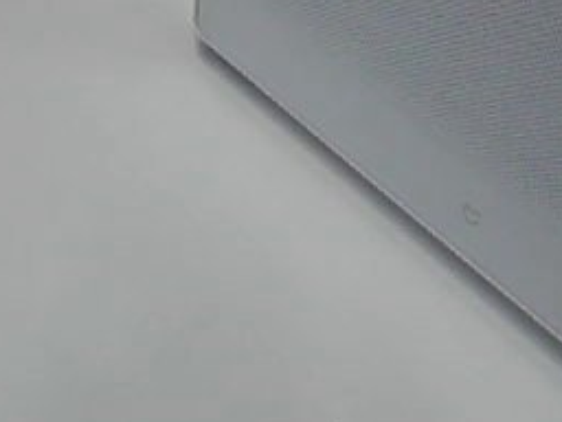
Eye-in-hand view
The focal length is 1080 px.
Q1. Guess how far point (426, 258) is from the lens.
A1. 46.7 centimeters

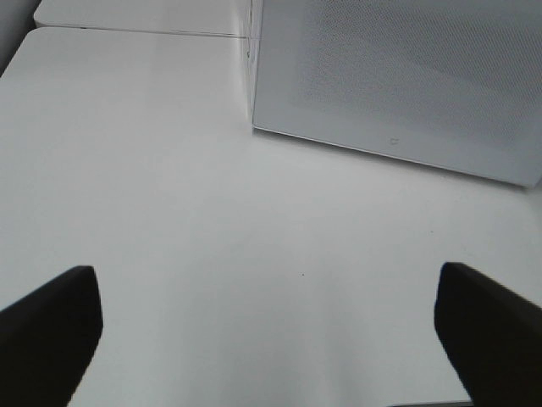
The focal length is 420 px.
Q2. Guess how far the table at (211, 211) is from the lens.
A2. 45.2 centimeters

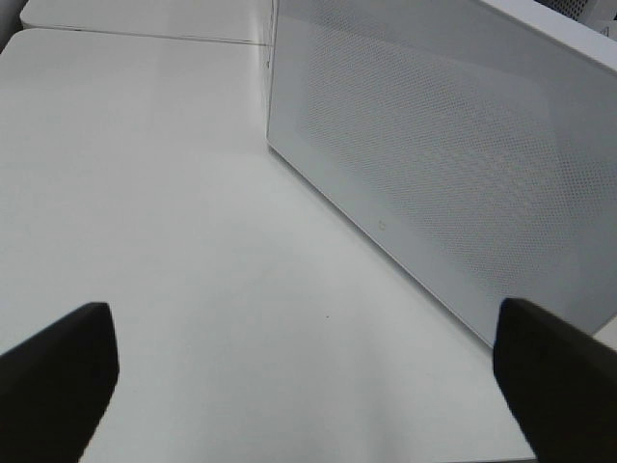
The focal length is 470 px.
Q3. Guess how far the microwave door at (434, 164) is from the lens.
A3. 36.5 centimeters

